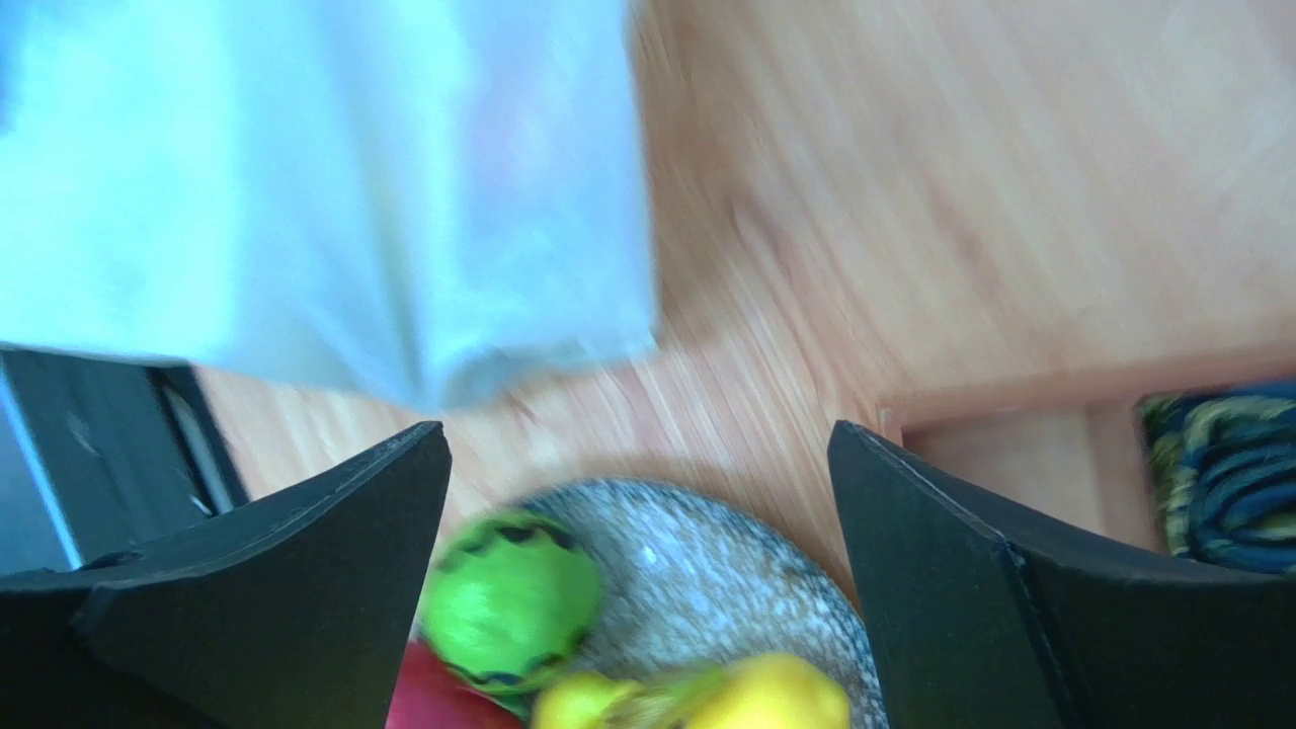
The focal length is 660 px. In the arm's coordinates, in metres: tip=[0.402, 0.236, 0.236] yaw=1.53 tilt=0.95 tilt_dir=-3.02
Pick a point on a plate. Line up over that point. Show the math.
Plate: pixel (729, 576)
Spot straight below the gripper: (726, 414)
Error right in the picture: about 0.002 m
Error up in the picture: about -0.080 m
Picture right, in the arm's axes = (cos(yaw), sin(yaw)) = (cos(1.53), sin(1.53)) = (0.041, 0.999)
Picture up, in the arm's axes = (-sin(yaw), cos(yaw)) = (-0.999, 0.041)
Move = error right * picture right + error up * picture up = 0.002 * (0.041, 0.999) + (-0.080) * (-0.999, 0.041) = (0.080, -0.001) m
Goal = tip + move = (0.402, 0.236) + (0.080, -0.001) = (0.482, 0.235) m
Length of the move = sqrt(0.080^2 + (-0.001)^2) = 0.080 m
Lined up already (within 0.02 m)? 0.080 >= 0.02, so no
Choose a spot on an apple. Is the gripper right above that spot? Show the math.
Apple: pixel (509, 600)
Spot straight below the gripper: (726, 414)
Error right in the picture: about -0.090 m
Error up in the picture: about -0.081 m
Picture right, in the arm's axes = (cos(yaw), sin(yaw)) = (cos(1.53), sin(1.53)) = (0.041, 0.999)
Picture up, in the arm's axes = (-sin(yaw), cos(yaw)) = (-0.999, 0.041)
Move = error right * picture right + error up * picture up = -0.090 * (0.041, 0.999) + (-0.081) * (-0.999, 0.041) = (0.077, -0.093) m
Goal = tip + move = (0.402, 0.236) + (0.077, -0.093) = (0.479, 0.143) m
Length of the move = sqrt(0.077^2 + (-0.093)^2) = 0.121 m
Lined up (within 0.02 m)? 0.121 >= 0.02, so no
